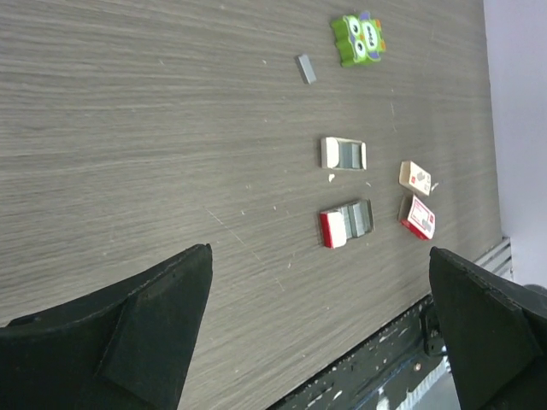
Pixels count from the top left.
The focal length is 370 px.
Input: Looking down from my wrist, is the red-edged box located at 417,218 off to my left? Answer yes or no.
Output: No
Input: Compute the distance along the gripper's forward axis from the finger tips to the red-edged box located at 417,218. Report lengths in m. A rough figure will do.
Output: About 0.22 m
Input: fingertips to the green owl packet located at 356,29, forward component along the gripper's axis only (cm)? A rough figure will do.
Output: About 32 cm
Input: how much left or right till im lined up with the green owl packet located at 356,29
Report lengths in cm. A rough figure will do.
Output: Right 4 cm
